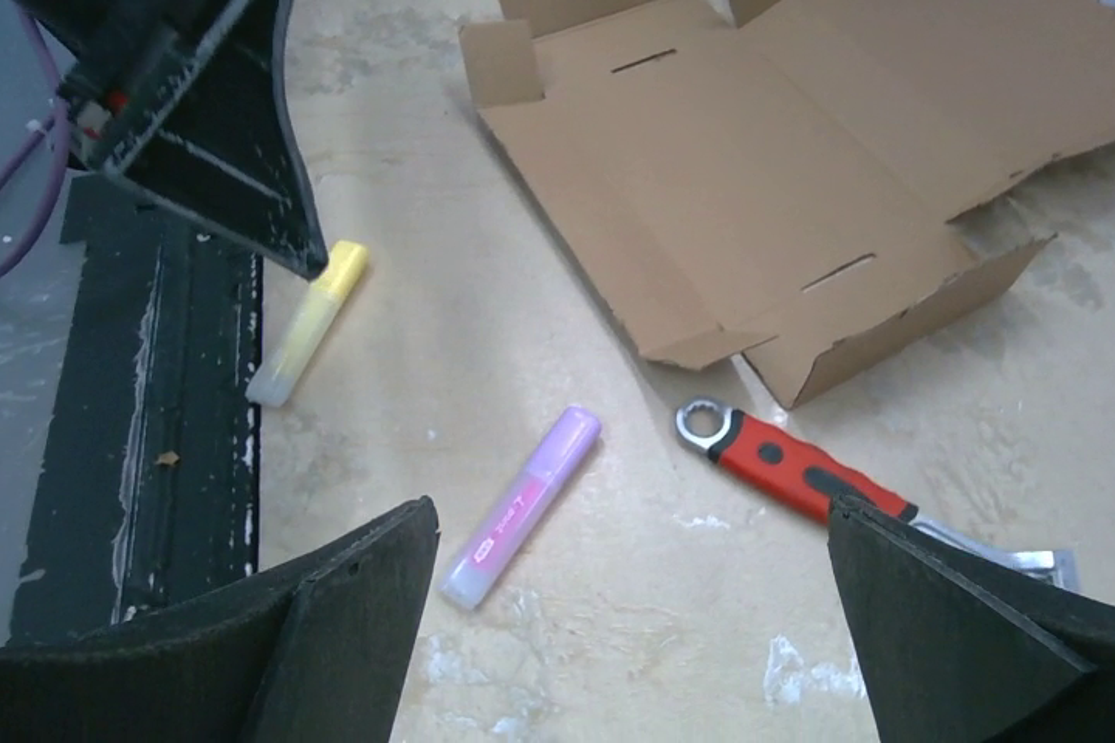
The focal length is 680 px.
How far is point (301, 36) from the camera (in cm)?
57.7
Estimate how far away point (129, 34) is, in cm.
22.4
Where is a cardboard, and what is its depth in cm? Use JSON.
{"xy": [753, 155], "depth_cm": 49.4}
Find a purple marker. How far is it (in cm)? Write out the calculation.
Location: (490, 550)
Opposite edges: (452, 601), (588, 411)
Apparent size = √((588 - 452)² + (601 - 411)²) = 234 px
True size ≈ 11.8 cm
Distance from the camera = focal length · true size / apparent size = 680 · 11.8 / 234 = 34.3 cm
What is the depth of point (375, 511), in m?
0.361
